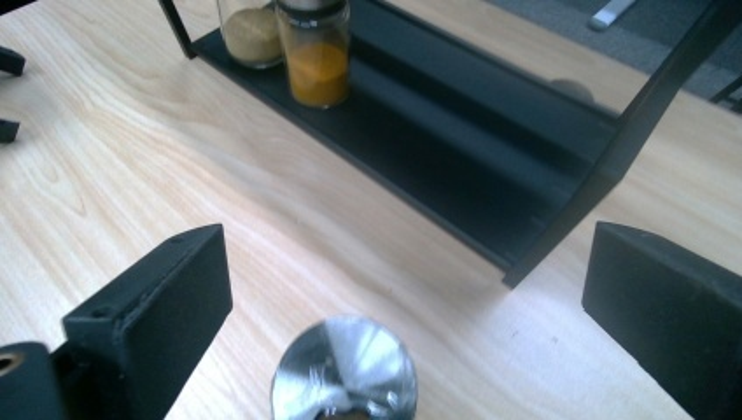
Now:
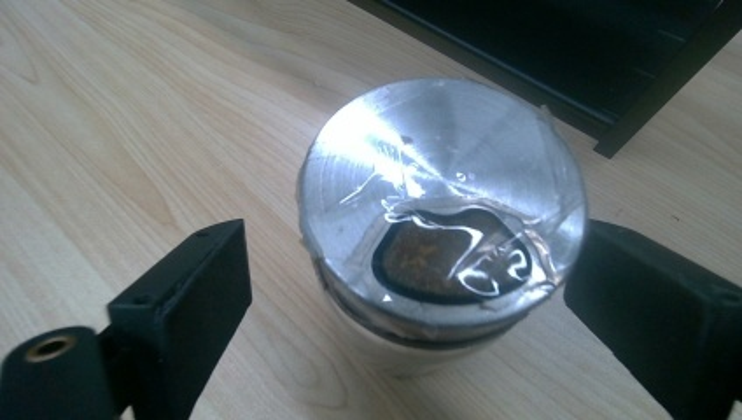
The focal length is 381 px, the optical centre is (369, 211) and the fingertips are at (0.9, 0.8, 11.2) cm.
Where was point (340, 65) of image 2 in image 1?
[317, 205]
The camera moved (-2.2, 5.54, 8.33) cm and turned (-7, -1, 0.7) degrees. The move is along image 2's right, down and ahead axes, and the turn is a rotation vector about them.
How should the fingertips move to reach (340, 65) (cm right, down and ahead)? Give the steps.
Same point in image 1: (317, 205)
Lens distortion: small
With the camera's turn undone = (317, 205) rotated by (7, 1, -0.7) degrees = (323, 159)
Shift in y = 159 - 65 = 94 px
Pixels from centre = 159 - 211 = -52 px
Depth = (focal length * move down - pixels from centre * move ahead) / shift = (381 * 5.54 - (-52) * 8.33) / 94 = (2110.74 - (-433.16)) / 94 = 2543.9 / 94 = 27.1 cm
Right of the camera = (x - centre x) * depth / focal length = (340 - 369) * 27.1 / 381 = -2.1 cm
Down from the camera = (y - centre y) * depth / focal length = (65 - 211) * 27.1 / 381 = -10.4 cm
From the fingertips = (right, down, depth) - fingertips = (-2.1, -10.4, 27.1) - (0.9, 0.8, 11.2) = (-3.0, -11.2, 15.9) cm
If I closed now, would that point be between the fingertips? no
